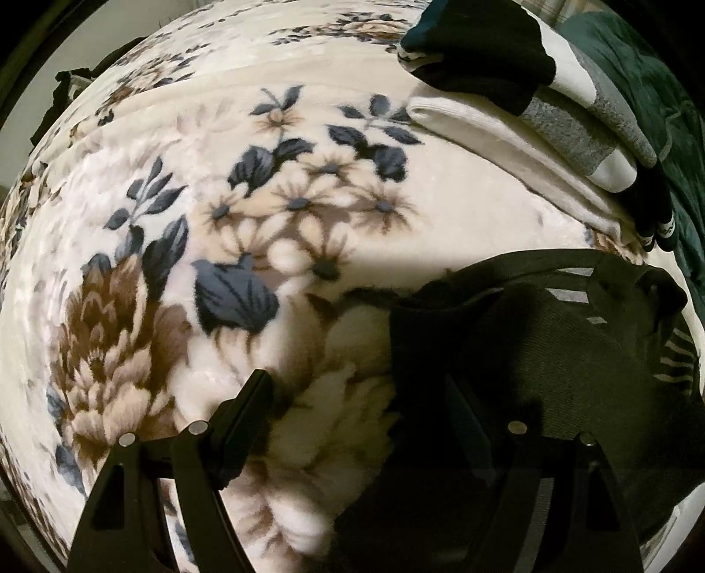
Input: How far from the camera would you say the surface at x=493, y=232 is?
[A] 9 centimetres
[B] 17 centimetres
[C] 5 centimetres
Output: B
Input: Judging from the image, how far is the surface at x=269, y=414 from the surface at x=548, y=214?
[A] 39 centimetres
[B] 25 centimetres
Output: B
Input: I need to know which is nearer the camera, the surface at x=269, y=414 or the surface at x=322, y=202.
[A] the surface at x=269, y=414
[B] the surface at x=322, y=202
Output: A
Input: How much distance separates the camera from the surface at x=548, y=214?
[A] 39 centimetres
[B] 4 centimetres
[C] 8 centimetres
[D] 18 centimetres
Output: D
